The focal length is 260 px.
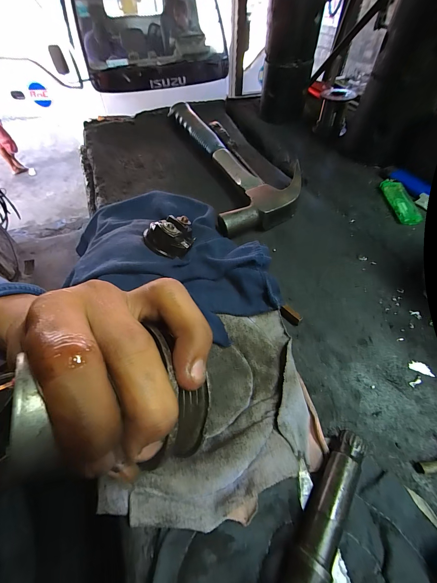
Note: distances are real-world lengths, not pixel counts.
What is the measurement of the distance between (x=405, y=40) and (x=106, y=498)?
0.48 meters

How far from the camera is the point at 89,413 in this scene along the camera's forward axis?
0.09 metres

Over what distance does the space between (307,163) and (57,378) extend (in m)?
0.41

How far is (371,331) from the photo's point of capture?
20.8 cm

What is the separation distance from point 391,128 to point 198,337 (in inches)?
15.42

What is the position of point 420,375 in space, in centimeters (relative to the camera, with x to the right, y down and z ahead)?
(14.6, 6.1, 18.5)

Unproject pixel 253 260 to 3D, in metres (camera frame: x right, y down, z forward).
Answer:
(0.031, -0.027, 0.225)

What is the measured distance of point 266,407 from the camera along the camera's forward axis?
169 mm

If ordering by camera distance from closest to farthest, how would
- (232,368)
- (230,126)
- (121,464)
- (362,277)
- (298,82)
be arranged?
(121,464)
(232,368)
(362,277)
(298,82)
(230,126)

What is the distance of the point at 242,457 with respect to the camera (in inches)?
5.75

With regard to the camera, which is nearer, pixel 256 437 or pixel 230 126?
pixel 256 437

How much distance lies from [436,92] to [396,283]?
0.23m

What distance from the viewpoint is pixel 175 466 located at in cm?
14.6

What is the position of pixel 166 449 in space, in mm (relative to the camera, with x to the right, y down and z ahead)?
(-23, 69, 111)

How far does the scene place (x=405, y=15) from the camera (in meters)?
0.26

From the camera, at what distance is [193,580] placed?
0.12 m

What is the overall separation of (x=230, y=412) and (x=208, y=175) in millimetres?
327

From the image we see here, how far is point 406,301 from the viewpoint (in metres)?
0.22

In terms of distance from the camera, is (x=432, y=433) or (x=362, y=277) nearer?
(x=432, y=433)

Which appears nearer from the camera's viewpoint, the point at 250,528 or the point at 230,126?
the point at 250,528

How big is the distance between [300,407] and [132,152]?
1.488ft

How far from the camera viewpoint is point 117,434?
0.09 m

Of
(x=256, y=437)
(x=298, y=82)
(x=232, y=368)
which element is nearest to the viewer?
(x=256, y=437)
